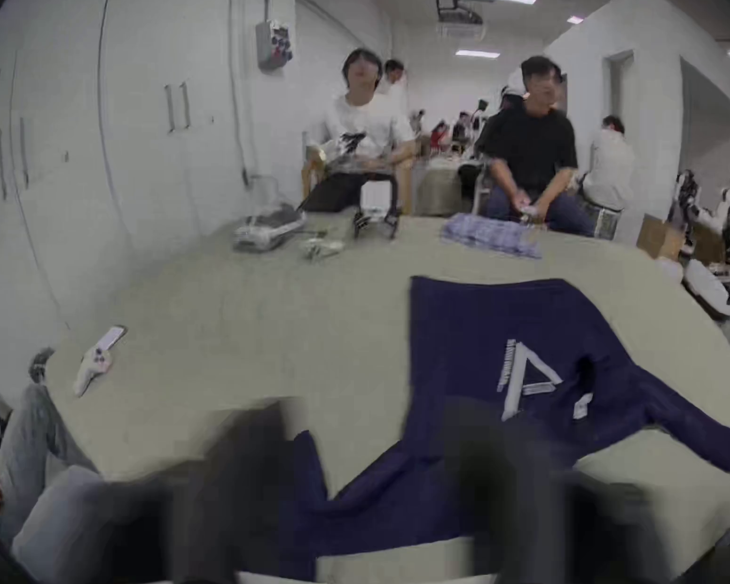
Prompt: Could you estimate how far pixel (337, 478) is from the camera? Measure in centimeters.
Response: About 26.9 centimeters.

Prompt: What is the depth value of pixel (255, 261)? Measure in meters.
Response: I'd say 0.781 meters.

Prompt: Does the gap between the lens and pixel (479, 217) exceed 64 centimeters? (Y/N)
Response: Y.

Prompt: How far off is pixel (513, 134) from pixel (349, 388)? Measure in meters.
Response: 1.352 meters or so.

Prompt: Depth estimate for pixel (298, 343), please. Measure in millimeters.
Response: I'd say 474 millimeters.

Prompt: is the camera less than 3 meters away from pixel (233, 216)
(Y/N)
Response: Y.

